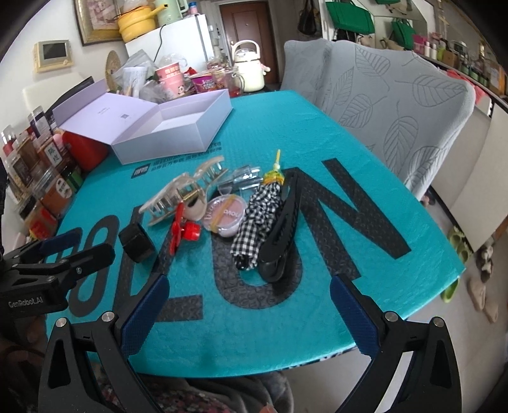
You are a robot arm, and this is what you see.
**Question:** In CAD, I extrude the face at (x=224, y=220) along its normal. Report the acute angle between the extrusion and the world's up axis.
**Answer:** ~5 deg

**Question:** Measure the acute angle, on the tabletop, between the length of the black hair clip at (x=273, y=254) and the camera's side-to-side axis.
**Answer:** ~71 deg

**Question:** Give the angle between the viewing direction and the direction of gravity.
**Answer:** ~44 deg

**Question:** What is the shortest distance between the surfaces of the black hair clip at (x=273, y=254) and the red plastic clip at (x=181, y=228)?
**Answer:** ~71 mm

